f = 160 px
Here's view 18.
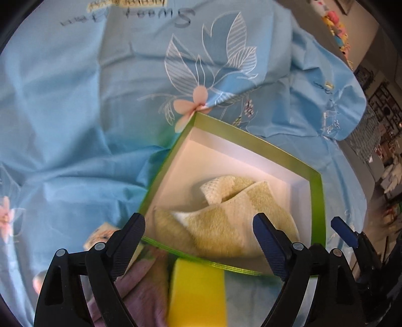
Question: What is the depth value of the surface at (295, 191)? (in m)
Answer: 0.285 m

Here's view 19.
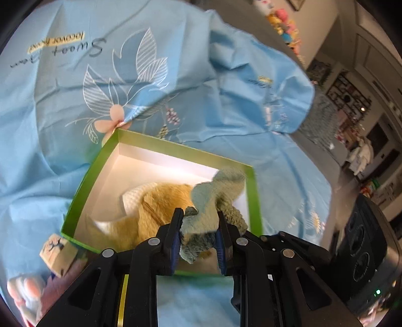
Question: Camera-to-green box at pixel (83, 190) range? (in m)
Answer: 0.168 m

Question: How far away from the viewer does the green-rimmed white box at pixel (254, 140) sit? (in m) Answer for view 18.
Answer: 0.243 m

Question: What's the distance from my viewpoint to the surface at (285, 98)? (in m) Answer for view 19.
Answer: 0.509 m

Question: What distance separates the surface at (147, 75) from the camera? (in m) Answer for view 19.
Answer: 0.209 m

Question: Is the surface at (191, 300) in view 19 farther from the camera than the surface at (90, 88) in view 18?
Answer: Yep

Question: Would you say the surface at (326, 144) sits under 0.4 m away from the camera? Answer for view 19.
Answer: Nope

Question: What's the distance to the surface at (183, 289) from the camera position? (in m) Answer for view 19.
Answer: 0.181 m

